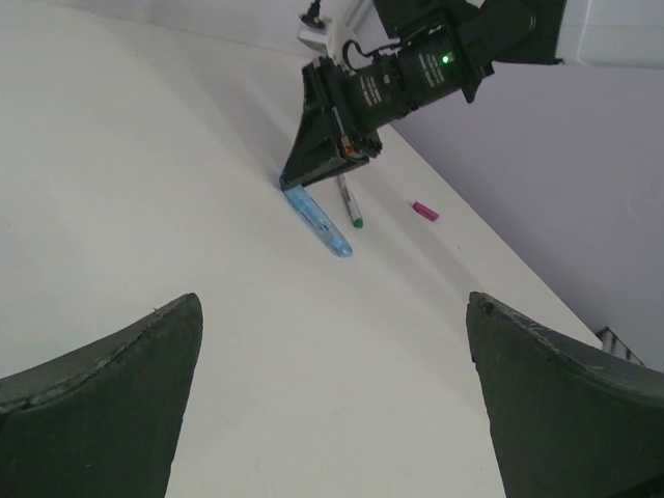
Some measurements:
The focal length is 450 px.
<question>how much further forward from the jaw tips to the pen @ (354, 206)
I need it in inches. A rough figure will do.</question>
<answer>11</answer>
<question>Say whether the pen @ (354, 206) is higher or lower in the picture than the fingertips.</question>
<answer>higher</answer>
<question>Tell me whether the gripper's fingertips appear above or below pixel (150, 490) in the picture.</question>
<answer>above</answer>
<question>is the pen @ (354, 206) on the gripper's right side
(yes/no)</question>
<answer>yes</answer>
